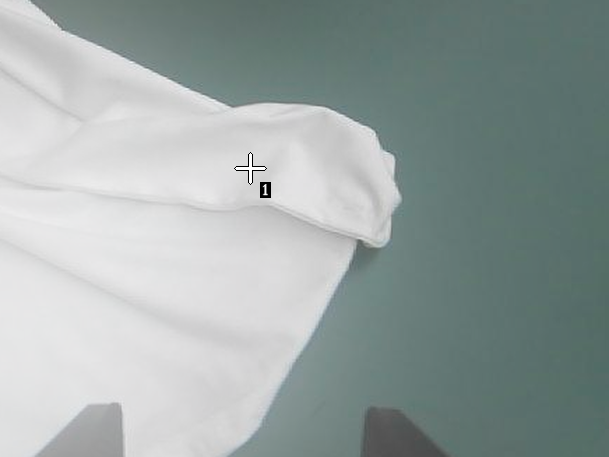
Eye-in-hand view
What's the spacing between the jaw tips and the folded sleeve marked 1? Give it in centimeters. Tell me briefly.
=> The Euclidean distance from the gripper fingertips to the folded sleeve marked 1 is 27.3cm.
